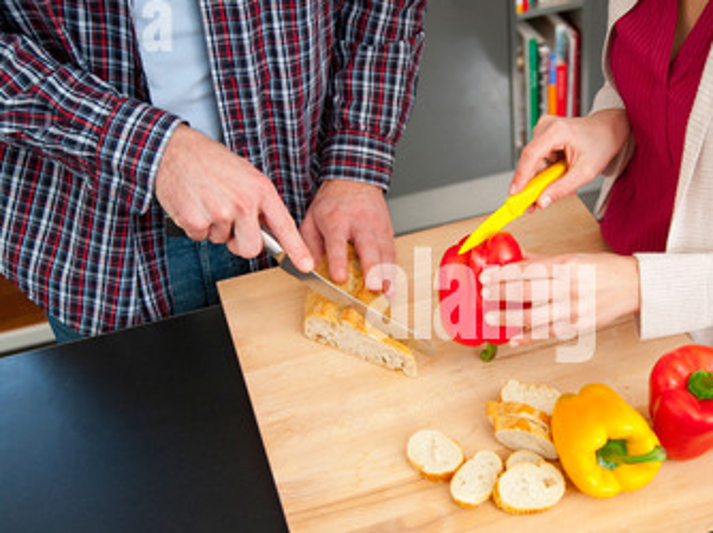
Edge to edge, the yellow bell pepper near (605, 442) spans 9.5 cm.
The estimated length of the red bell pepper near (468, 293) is 9.1 cm.
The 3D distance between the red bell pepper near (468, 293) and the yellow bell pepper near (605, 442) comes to 19.7 cm.
